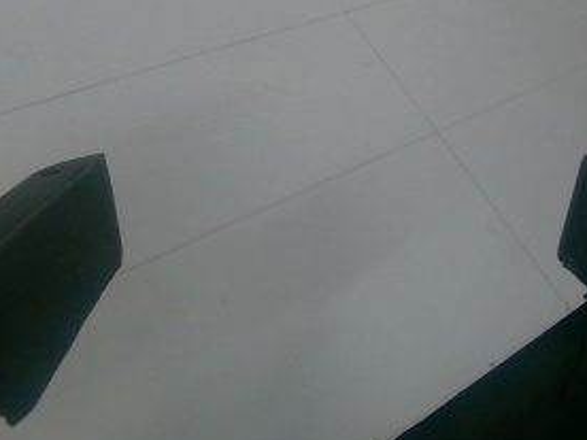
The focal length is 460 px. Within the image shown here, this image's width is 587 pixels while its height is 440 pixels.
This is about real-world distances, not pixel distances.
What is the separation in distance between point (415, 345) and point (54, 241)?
156mm

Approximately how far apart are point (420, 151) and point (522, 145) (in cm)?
6.0

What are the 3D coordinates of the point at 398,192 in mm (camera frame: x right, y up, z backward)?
(51, 13, -220)

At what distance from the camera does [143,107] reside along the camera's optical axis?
22.0 cm

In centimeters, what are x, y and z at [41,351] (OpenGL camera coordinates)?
(-3.7, -2.0, -7.0)

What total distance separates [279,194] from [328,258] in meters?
0.037

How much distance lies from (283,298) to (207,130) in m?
0.088

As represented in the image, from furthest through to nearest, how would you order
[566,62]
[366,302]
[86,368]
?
[566,62]
[366,302]
[86,368]

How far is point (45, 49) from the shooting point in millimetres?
227

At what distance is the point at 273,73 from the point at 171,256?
0.362ft

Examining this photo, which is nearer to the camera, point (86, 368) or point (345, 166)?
point (86, 368)

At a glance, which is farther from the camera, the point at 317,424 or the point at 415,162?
the point at 415,162

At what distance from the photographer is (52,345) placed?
72 mm

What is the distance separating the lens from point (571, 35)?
28.7 centimetres

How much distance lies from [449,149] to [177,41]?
15.2 cm

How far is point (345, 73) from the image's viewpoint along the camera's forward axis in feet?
0.809

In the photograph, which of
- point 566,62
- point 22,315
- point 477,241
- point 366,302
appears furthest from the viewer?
point 566,62

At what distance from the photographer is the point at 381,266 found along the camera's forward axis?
20.3cm

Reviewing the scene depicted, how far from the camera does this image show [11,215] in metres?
0.067

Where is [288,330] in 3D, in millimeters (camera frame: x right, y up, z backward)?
(-2, -44, -186)

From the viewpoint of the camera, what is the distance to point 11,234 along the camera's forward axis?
0.208 feet

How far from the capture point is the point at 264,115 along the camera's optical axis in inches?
8.97

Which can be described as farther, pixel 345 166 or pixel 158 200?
pixel 345 166
